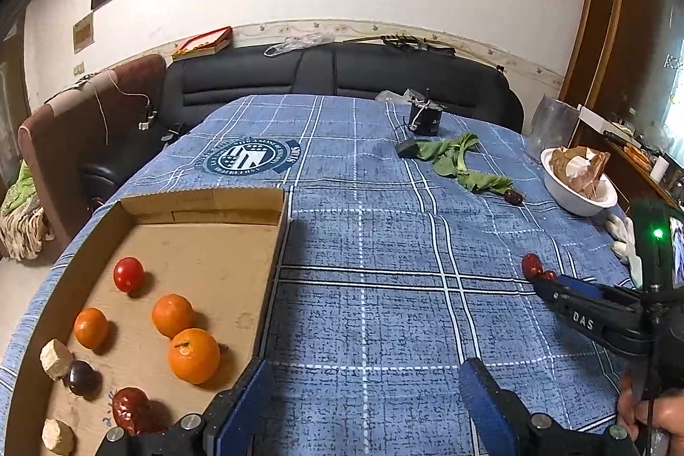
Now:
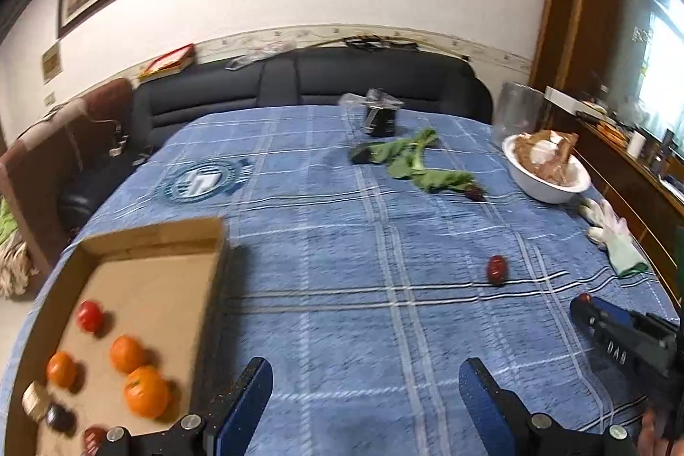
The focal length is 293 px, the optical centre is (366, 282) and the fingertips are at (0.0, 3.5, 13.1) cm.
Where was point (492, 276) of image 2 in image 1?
[532, 274]
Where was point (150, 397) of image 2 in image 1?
[199, 360]
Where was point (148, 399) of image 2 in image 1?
[197, 362]
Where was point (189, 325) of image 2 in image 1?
[242, 291]
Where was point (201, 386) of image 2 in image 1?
[257, 351]
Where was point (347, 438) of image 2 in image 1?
[403, 411]
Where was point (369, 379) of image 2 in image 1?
[424, 356]
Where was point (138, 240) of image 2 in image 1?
[186, 204]
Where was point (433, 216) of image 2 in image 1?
[478, 213]
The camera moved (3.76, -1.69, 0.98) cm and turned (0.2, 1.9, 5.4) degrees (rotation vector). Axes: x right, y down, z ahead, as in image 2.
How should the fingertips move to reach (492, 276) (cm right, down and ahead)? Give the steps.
In image 1: (532, 274)
Lens distortion: too large to triangulate
Depth ≈ 25.1 cm
Right of the camera ≈ 11.6 cm
Down from the camera ≈ -0.5 cm
From the fingertips = (right, down, depth) - fingertips = (11.6, -0.5, 25.1) - (0.0, 3.5, 13.1) = (11.6, -4.0, 12.0) cm
If I closed now, would that point be between the fingertips? no
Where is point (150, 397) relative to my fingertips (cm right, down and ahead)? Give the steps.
In image 1: (199, 360)
Lens distortion: too large to triangulate
Depth ≈ 13.7 cm
Right of the camera ≈ -13.6 cm
Down from the camera ≈ 7.3 cm
From the fingertips = (right, down, depth) - fingertips = (-13.6, 7.3, 13.7) - (0.0, 3.5, 13.1) = (-13.6, 3.8, 0.6) cm
If I closed now, would that point be between the fingertips? no
